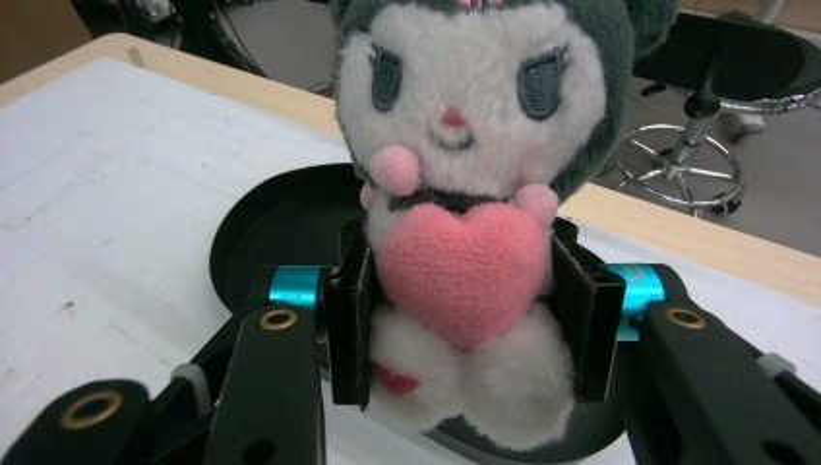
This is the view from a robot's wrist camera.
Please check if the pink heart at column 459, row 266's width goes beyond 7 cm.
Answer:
no
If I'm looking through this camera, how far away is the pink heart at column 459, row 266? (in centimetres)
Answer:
6.5
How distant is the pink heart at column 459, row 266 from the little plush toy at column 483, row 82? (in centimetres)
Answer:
2.8
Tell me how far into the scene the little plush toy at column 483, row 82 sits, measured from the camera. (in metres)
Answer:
0.064
